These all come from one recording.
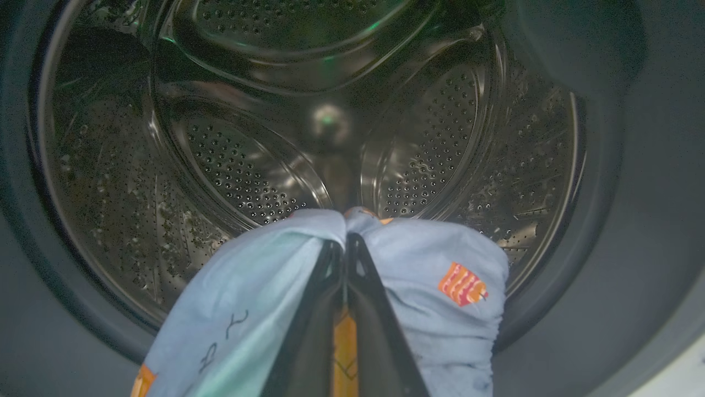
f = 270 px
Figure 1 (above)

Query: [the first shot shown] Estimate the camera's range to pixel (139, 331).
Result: 18.5 cm.
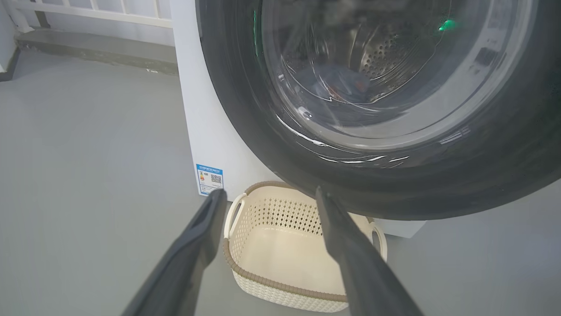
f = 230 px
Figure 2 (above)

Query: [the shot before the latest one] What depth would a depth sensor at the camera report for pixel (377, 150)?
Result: 38.8 cm.
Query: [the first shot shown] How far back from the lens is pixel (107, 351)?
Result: 15.5 cm.
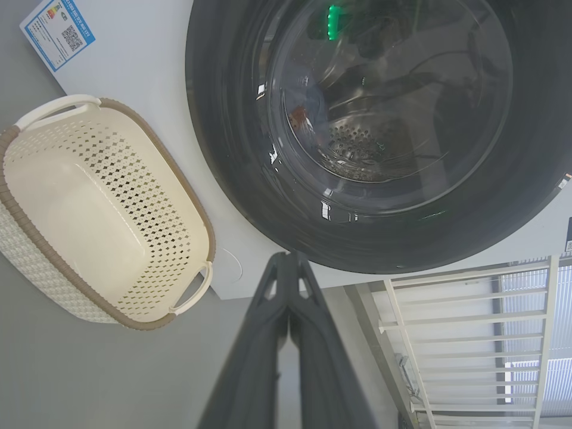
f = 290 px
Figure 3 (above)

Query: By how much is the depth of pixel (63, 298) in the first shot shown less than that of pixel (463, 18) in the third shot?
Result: 14.7 cm.
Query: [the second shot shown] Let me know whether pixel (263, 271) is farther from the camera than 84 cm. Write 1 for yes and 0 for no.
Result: 0
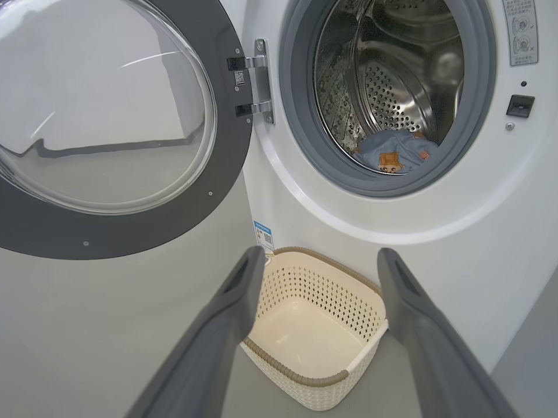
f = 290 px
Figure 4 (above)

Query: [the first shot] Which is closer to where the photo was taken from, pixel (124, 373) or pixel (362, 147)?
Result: Pixel (124, 373).
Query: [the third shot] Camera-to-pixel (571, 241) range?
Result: 39.0 cm.
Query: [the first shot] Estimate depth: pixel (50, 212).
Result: 15.0 cm.
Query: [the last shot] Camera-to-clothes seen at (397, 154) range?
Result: 51.9 cm.
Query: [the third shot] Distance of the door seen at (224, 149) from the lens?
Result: 39.4 cm.
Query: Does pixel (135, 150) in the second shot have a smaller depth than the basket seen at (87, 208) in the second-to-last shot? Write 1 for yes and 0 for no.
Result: 0
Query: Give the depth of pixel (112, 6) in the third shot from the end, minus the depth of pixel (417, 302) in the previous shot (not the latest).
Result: -66.7 cm.
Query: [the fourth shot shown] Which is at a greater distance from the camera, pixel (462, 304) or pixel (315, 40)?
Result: Pixel (315, 40).
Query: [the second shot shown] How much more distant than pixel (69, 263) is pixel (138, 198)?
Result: 14.1 cm.
